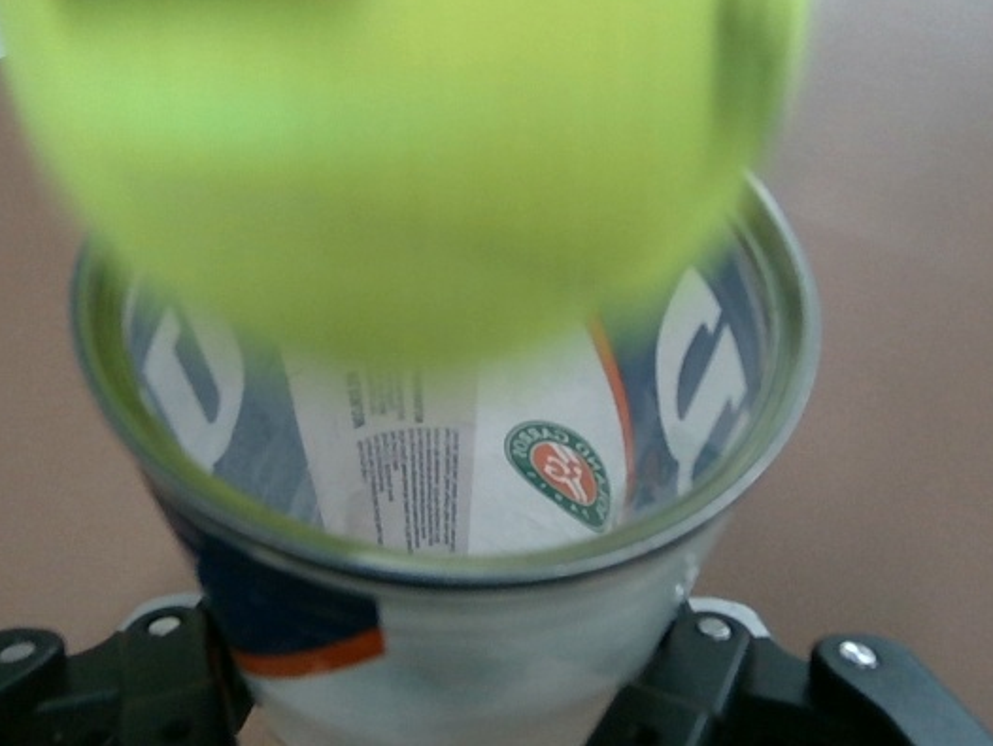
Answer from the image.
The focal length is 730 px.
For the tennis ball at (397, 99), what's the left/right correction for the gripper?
0.1 inches to the left
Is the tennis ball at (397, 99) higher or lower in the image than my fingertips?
higher
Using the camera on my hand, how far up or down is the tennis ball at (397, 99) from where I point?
3.7 inches up
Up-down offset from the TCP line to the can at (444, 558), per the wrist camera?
1.7 inches up
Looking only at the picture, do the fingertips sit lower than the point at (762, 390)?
yes
